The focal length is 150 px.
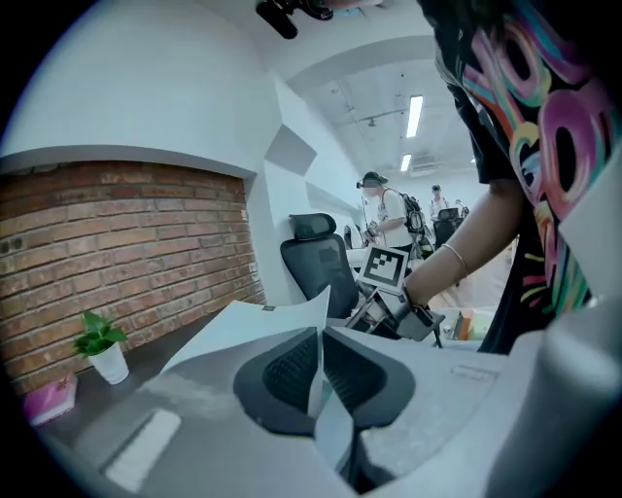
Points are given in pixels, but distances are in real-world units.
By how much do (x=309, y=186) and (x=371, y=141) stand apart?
2.762 metres

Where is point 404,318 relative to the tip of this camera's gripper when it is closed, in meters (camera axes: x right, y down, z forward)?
(0.124, 0.044, 0.079)

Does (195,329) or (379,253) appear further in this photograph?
(195,329)

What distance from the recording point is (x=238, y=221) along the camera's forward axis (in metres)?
0.743

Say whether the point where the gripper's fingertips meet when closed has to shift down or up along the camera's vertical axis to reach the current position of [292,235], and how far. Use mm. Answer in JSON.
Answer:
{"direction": "up", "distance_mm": 155}

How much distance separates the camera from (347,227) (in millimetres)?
2382

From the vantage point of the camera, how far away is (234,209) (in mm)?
725

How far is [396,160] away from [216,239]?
4.860 m

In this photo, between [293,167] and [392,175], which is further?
[392,175]

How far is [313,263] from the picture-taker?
801 millimetres

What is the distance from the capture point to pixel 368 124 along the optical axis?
6.911ft

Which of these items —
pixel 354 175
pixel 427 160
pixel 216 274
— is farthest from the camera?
pixel 427 160

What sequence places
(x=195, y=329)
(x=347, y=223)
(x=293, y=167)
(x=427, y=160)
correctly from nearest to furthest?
(x=195, y=329) < (x=293, y=167) < (x=347, y=223) < (x=427, y=160)

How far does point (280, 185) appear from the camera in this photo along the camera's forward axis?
31.22 inches

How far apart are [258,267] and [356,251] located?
1218 millimetres

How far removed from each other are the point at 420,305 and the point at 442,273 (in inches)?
2.36

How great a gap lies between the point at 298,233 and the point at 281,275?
0.778ft

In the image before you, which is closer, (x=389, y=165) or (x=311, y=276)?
(x=311, y=276)

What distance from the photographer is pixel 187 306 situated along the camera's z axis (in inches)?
18.42

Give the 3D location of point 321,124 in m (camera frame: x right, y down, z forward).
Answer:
(0.077, -1.837, 1.698)

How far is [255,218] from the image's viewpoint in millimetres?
775

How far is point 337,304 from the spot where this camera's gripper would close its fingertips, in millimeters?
783

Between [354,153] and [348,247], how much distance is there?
2540 mm

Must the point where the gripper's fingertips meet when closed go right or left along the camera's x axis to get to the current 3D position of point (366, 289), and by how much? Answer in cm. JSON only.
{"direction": "right", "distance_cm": 7.4}

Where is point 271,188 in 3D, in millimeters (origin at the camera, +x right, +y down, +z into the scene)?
(-236, -350, 729)

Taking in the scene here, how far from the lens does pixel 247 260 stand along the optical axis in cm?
77.4

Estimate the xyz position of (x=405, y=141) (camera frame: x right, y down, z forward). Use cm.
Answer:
(216.9, -270.9, 270.0)
